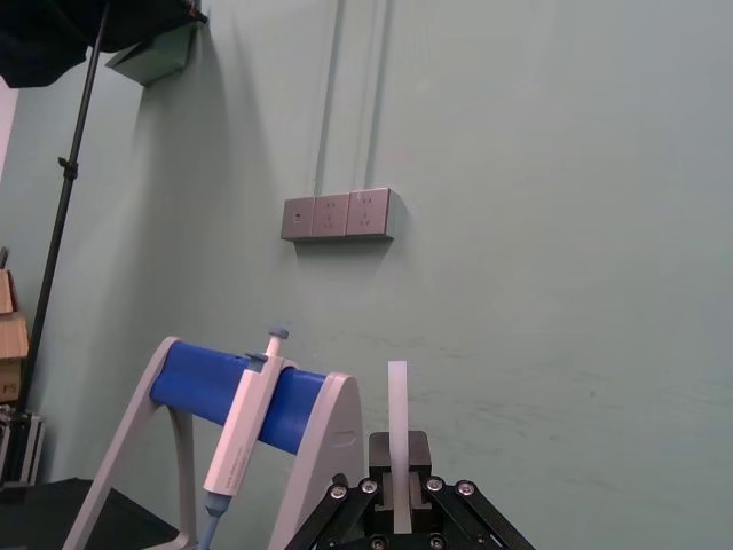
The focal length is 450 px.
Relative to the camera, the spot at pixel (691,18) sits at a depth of 0.622 m.
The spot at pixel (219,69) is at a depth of 1.253 m.
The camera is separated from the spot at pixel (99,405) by 1.335 m.
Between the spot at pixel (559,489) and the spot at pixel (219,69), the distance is 1.284 m.
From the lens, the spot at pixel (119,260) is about 1.400 m away.
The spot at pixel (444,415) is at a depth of 0.721 m.
